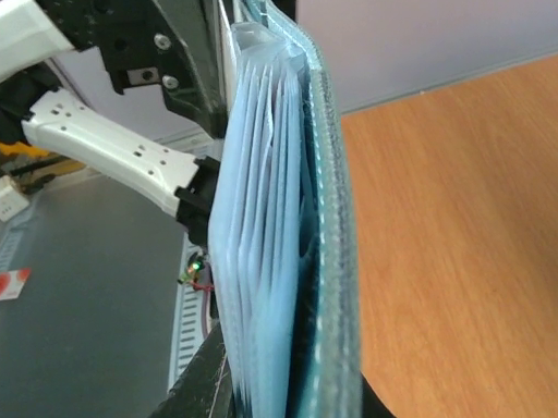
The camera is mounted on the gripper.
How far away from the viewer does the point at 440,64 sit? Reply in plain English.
The point at 440,64 appears at a camera distance of 0.735m.
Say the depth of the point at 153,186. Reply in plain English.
The distance from the camera to the point at 153,186 comes out to 0.475m.
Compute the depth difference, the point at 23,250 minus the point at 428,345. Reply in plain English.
From the viewpoint, the point at 23,250 is farther than the point at 428,345 by approximately 0.294m.
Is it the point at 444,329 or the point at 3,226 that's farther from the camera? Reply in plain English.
Between the point at 444,329 and the point at 3,226, the greater distance from the camera belongs to the point at 3,226.
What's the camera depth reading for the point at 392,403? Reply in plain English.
Relative to the camera, the point at 392,403 sits at a depth of 0.422m.
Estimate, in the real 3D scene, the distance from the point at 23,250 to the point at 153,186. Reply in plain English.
The segment joining the point at 23,250 and the point at 153,186 has a length of 0.417m.
